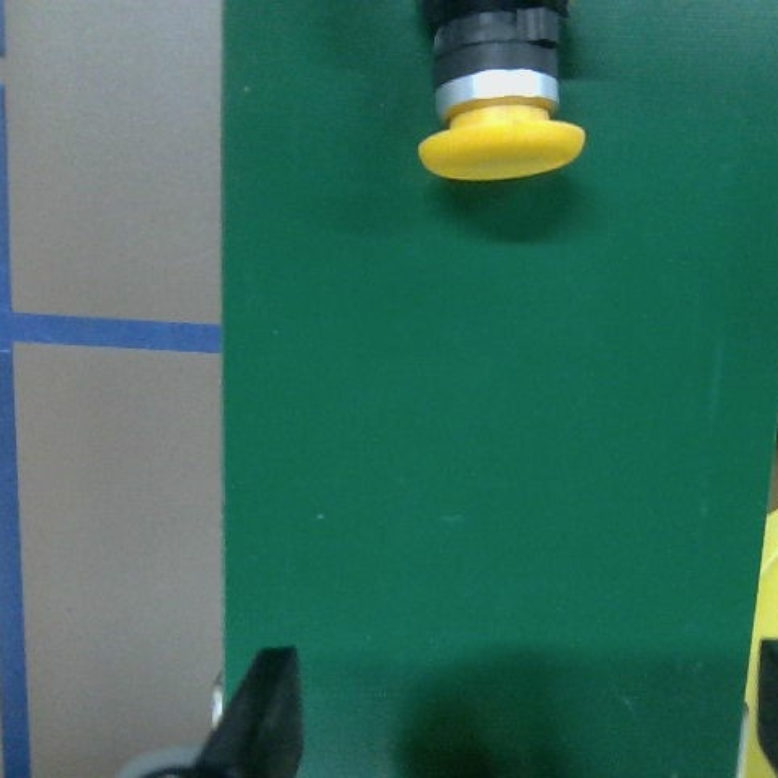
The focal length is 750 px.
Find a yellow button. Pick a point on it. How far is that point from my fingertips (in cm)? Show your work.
Where the fingertips would meet: pixel (523, 660), depth ~ 16.0 cm
Yellow button: pixel (491, 141), depth ~ 16.4 cm
Forward = object depth - fingertip depth = 16.4 - 16.0 = 0.4 cm
Right of the fingertips ~ -0.7 cm
Down from the fingertips ~ -11.1 cm
Distance = sqrt(forward**2 + right**2 + down**2) = sqrt(0.4**2 + (-0.7)**2 + (-11.1)**2) = 11.1 cm
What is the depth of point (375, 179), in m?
0.190
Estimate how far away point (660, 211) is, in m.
0.196
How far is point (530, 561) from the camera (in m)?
0.208
